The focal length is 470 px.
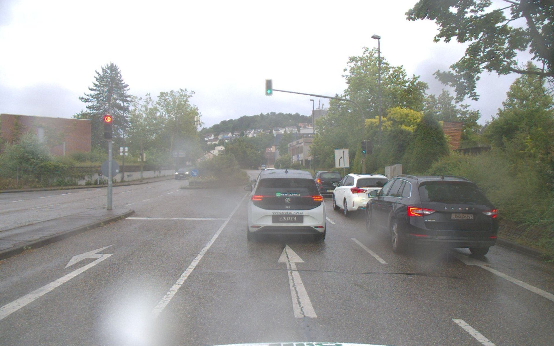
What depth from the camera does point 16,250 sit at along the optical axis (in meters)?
8.27

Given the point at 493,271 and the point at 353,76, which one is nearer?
the point at 493,271

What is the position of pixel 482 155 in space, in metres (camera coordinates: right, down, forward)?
(9.38, -0.67, 21.82)

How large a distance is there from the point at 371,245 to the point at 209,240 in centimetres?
346

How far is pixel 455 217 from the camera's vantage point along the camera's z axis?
8093 millimetres

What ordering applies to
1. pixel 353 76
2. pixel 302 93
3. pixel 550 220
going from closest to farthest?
pixel 550 220 → pixel 302 93 → pixel 353 76

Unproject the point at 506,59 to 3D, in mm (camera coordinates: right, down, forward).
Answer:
(7202, -3381, 14900)

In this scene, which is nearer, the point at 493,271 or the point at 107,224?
the point at 493,271

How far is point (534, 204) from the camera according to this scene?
1078 centimetres

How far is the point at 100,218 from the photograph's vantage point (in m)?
13.5

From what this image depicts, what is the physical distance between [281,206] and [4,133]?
7553cm

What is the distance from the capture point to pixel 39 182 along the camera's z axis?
40389 mm

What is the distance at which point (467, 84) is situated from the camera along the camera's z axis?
1555 cm

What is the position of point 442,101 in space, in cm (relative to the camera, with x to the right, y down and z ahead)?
(2658, -1090, 7711)

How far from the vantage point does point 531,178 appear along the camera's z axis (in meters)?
11.3

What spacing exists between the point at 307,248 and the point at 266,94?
67.6ft

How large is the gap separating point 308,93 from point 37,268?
77.7ft

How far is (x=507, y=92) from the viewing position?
159 feet

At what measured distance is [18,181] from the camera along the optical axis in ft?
128

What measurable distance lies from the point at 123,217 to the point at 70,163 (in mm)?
33967

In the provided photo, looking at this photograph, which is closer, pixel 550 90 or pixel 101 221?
pixel 101 221

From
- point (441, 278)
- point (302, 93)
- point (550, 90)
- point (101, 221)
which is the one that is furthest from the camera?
point (302, 93)

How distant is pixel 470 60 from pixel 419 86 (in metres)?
43.4
